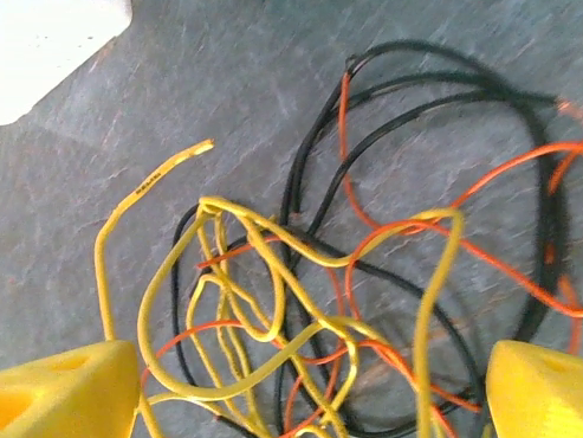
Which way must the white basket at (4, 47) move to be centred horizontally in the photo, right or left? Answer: right
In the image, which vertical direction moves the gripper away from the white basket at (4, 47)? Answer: down
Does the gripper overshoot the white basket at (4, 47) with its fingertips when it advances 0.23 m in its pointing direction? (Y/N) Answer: Y
